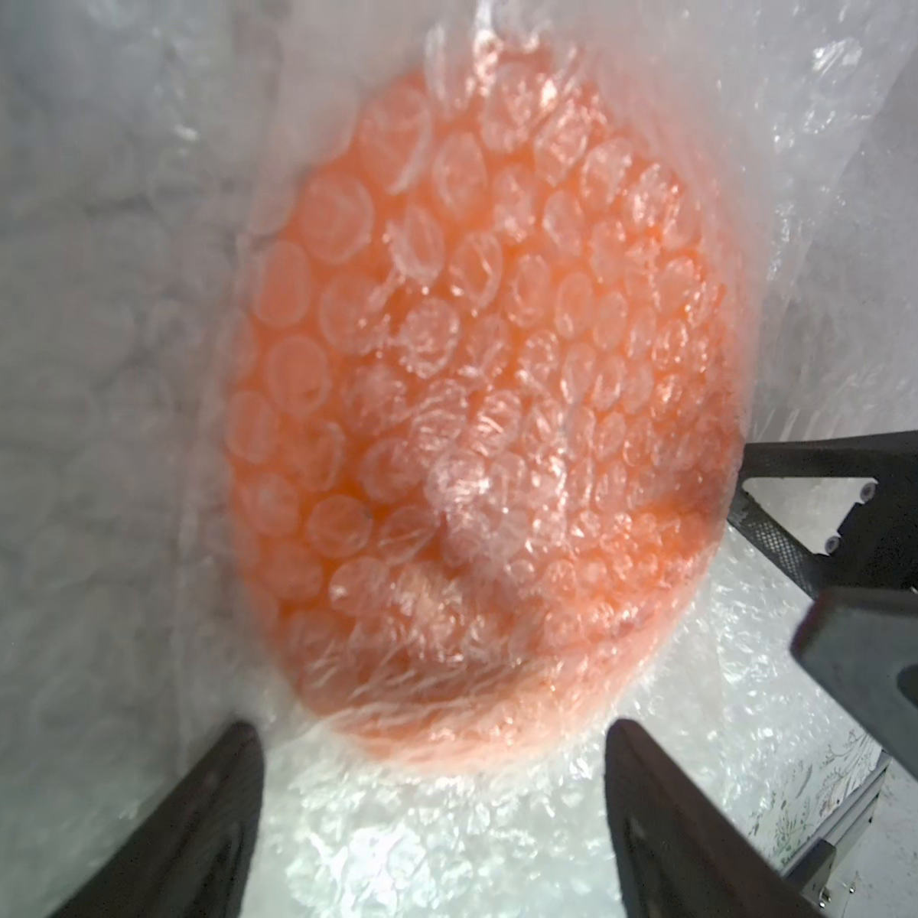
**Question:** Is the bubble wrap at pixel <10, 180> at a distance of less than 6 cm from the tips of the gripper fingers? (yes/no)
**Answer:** no

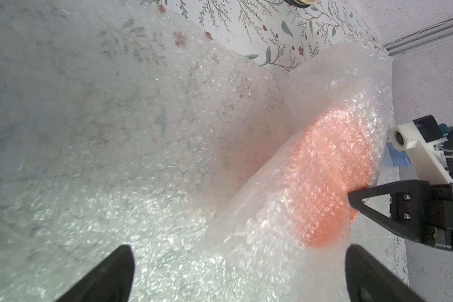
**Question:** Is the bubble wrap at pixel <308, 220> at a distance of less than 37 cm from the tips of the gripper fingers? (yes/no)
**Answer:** yes

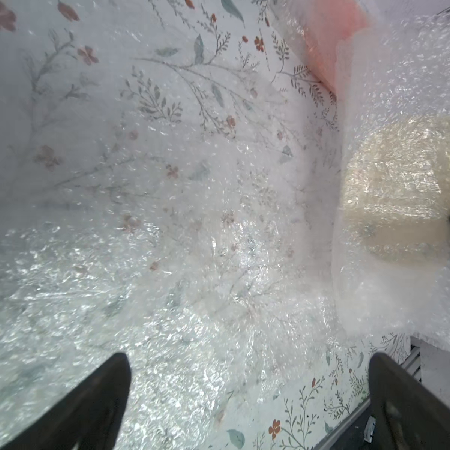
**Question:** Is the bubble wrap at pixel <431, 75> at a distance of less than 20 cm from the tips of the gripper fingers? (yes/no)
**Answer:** no

